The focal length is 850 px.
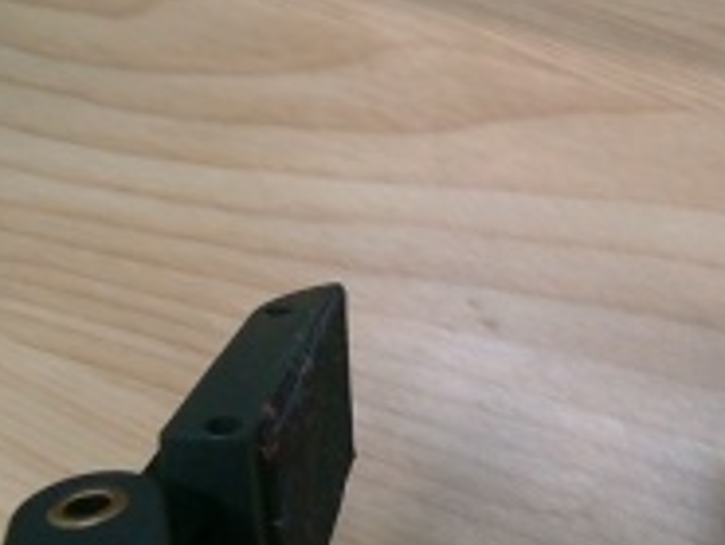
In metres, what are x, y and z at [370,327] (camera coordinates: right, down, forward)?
(0.002, 0.009, 0.134)

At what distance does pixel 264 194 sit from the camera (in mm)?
155

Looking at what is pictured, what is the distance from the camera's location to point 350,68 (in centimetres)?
16.9

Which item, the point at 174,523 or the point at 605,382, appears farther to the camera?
the point at 605,382

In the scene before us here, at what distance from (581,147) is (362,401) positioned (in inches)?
2.33

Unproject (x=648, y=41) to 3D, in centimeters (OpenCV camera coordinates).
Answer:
(5.4, -4.4, 15.7)

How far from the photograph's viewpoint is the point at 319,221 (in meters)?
0.148

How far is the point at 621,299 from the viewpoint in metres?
0.126

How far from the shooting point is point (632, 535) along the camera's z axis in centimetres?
10.6

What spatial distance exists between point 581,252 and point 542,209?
0.011 meters

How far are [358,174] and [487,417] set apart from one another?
53 mm

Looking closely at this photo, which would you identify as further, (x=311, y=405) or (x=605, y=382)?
(x=605, y=382)

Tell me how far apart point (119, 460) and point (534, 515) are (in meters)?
0.061

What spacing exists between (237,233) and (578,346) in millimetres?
62

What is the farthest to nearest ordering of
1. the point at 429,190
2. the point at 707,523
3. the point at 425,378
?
1. the point at 429,190
2. the point at 425,378
3. the point at 707,523

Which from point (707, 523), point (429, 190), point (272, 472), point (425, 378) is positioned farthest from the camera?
point (429, 190)

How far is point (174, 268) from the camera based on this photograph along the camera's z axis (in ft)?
0.489

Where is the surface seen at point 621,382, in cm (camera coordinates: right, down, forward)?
(3.7, 1.6, 11.9)

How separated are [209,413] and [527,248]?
7.6 centimetres

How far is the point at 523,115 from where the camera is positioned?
6.01 inches

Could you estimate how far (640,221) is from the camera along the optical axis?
0.134 meters

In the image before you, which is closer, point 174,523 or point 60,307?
point 174,523

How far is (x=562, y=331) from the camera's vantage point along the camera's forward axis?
126 mm
